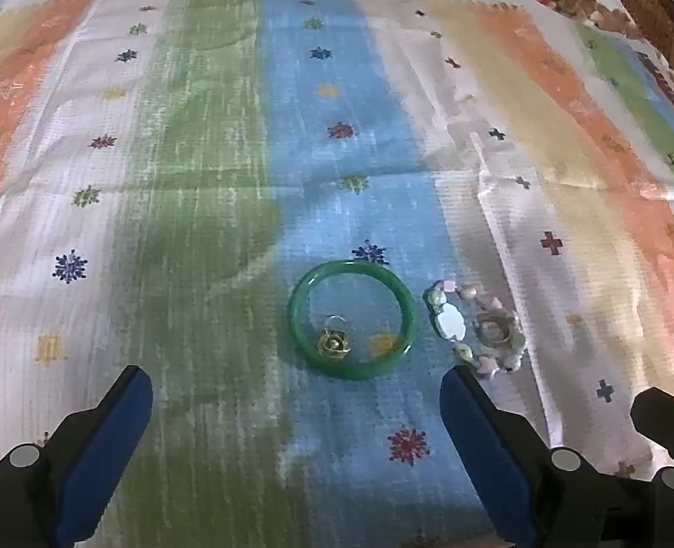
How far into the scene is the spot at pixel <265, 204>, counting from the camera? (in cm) About 27.4 centimetres from the camera.
